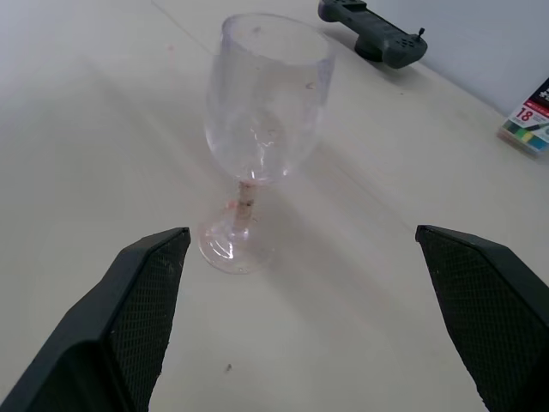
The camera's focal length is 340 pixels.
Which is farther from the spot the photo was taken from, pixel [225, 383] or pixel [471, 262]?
pixel [225, 383]
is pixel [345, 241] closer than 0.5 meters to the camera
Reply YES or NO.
YES
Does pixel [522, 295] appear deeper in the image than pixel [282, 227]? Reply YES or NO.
NO
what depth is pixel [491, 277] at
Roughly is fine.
approx. 0.07 meters
